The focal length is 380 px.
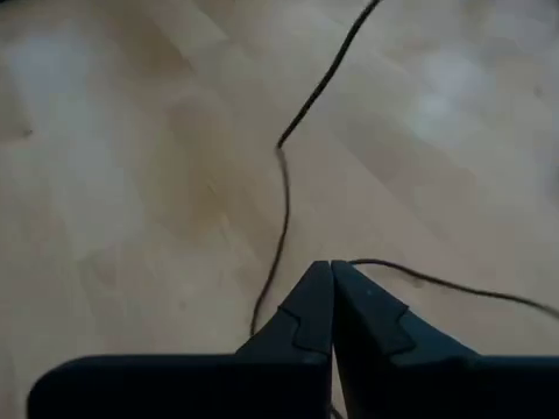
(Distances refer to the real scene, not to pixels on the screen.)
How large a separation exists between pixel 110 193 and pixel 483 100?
0.843 feet

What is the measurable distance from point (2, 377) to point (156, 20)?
0.32 meters

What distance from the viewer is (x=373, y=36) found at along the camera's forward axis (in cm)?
31.3

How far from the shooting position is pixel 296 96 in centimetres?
27.9

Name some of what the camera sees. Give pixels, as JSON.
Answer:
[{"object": "cable", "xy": [288, 200]}]

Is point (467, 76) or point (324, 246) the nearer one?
point (324, 246)

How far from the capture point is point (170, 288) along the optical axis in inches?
7.90

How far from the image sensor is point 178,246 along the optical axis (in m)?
0.21

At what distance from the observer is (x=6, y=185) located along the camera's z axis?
0.26m

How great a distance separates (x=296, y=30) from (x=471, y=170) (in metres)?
0.20

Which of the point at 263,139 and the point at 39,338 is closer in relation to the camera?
the point at 39,338

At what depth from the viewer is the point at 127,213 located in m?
0.23

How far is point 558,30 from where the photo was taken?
0.29 m

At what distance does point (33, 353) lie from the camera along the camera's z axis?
18.9cm

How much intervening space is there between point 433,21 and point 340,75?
4.20 inches

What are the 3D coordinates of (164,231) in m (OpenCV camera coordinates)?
(-0.066, 0.013, 0.223)

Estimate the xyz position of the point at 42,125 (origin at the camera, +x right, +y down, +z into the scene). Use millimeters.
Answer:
(-179, -64, 291)

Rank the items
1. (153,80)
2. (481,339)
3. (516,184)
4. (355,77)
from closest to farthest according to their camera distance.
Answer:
(481,339) < (516,184) < (355,77) < (153,80)
